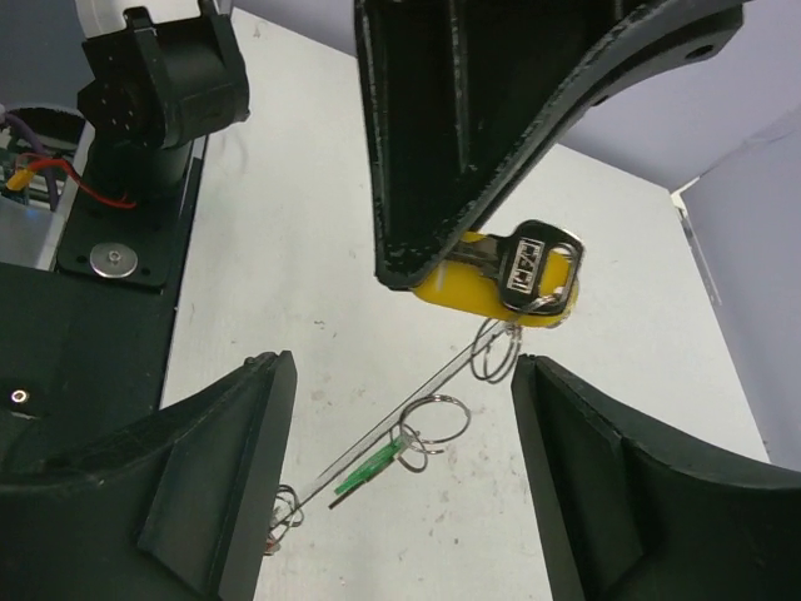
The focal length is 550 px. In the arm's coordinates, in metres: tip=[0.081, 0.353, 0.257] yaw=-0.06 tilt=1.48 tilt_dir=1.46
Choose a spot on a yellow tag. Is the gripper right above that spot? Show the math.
Yellow tag: pixel (456, 288)
Going straight down, the gripper lands at: (213, 530)
Error right in the image: about 0.008 m
Error up in the image: about 0.018 m
Image right, in the arm's axes = (cos(yaw), sin(yaw)) = (cos(-0.06), sin(-0.06)) = (0.998, -0.060)
Image up, in the arm's axes = (-sin(yaw), cos(yaw)) = (0.060, 0.998)
Move = error right * image right + error up * image up = 0.008 * (0.998, -0.060) + 0.018 * (0.060, 0.998) = (0.009, 0.017) m
Target = tip + move = (0.081, 0.353) + (0.009, 0.017) = (0.090, 0.370) m
Distance to move = sqrt(0.009^2 + 0.017^2) = 0.019 m
Lined up (within 0.02 m)? 0.019 < 0.02, so yes
